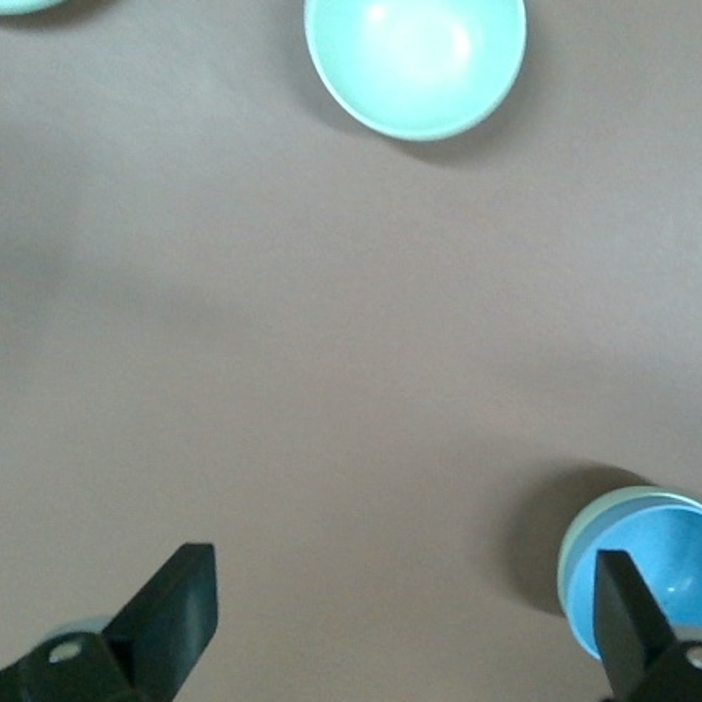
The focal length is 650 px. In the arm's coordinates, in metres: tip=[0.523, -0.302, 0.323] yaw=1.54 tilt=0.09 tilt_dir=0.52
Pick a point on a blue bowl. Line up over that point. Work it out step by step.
Blue bowl: at (682, 548)
Going straight down, the gripper lands at: (412, 351)
Error right in the picture ≈ 0.205 m
Error up in the picture ≈ -0.157 m
Picture right, in the arm's axes = (cos(yaw), sin(yaw)) = (cos(1.54), sin(1.54)) = (0.031, 1.000)
Picture up, in the arm's axes = (-sin(yaw), cos(yaw)) = (-1.000, 0.031)
Move = error right × picture right + error up × picture up = 0.205 × (0.031, 1.000) + (-0.157) × (-1.000, 0.031) = (0.163, 0.200) m
New position = tip + move = (0.523, -0.302) + (0.163, 0.200) = (0.686, -0.102) m
Distance to move = √(0.163² + 0.200²) = 0.258 m
Lined up to begin with (within 0.02 m)? 0.258 ≥ 0.02, so no
